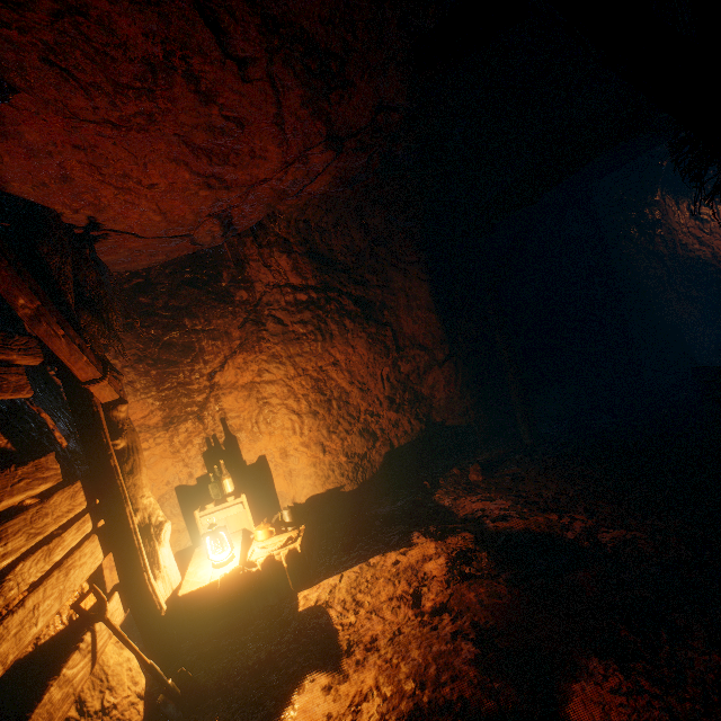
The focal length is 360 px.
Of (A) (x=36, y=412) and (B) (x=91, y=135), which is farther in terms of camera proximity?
(A) (x=36, y=412)

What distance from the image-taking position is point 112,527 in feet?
10.9

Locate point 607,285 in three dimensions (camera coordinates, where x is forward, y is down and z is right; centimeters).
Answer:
(689, -143, 473)

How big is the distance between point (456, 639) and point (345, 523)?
7.71 ft

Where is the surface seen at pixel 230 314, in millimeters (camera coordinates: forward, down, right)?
(5656, -716, -2042)

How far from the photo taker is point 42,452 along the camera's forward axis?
307cm

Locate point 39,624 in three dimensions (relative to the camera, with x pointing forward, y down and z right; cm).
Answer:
(223, 164, -198)

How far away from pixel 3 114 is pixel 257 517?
481 centimetres

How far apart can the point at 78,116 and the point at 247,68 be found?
1.20m

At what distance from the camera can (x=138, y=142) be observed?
2.92 metres

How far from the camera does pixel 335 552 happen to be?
4.57m

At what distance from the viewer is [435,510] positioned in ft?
16.8

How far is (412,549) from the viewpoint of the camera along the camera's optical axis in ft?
13.1

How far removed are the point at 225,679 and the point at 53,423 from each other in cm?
281

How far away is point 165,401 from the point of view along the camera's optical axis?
535 centimetres

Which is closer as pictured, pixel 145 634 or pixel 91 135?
pixel 91 135

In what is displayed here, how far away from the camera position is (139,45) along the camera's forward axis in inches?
80.1

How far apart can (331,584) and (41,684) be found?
7.73 feet

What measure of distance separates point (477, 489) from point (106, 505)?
4.61m

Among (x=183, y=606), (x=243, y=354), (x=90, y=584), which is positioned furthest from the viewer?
(x=243, y=354)

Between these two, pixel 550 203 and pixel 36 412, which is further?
pixel 550 203

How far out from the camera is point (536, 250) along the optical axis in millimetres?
6781

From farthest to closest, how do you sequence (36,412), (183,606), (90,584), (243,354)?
(243,354) > (183,606) > (36,412) > (90,584)
